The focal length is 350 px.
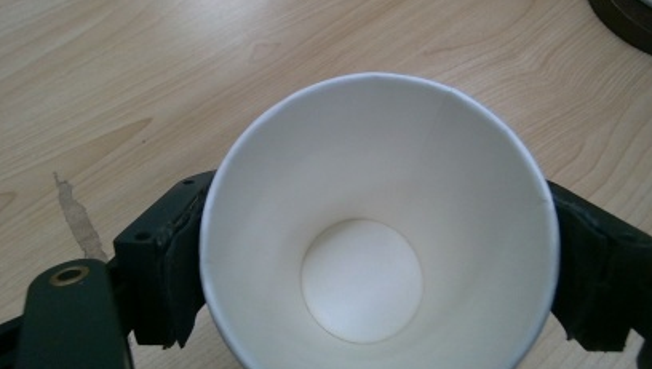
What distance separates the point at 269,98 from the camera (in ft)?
0.619

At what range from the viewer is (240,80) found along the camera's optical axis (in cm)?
19.2

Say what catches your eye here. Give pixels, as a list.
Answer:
- cup (377,226)

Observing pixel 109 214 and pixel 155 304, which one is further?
pixel 109 214

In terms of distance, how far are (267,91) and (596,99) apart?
0.188 metres

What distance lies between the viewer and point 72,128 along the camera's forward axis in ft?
0.577

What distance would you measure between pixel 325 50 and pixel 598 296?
0.178 m

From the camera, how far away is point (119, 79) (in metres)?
0.188

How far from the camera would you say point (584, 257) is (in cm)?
7.0

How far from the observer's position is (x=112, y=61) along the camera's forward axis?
0.193 meters

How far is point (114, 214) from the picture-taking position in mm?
160

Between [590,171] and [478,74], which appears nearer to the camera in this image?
[590,171]

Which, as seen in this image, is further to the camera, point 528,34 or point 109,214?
point 528,34

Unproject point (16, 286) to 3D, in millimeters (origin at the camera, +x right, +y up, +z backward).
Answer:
(-133, -44, -147)

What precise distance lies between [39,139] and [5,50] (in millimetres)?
66

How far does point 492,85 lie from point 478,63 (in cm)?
1.7

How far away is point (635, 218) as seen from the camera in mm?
172

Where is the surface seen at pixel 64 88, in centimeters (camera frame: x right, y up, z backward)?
(-14.1, 5.2, -18.5)
